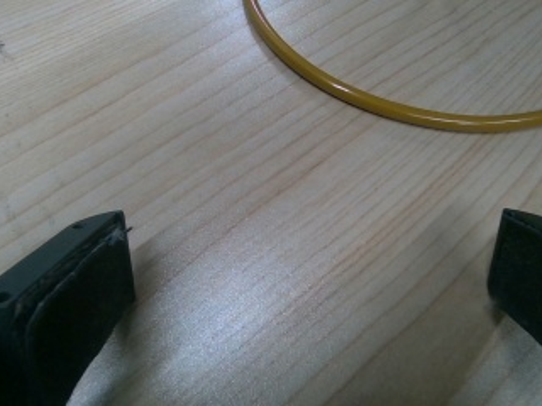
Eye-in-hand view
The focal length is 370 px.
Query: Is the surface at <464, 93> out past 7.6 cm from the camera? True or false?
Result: true
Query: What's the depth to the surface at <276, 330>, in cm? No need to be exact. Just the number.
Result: 9
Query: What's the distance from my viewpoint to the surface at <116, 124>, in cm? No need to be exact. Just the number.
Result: 12
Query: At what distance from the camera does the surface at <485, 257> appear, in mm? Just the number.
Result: 98
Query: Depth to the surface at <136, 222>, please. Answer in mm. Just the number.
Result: 104
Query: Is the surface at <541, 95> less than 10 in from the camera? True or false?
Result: true
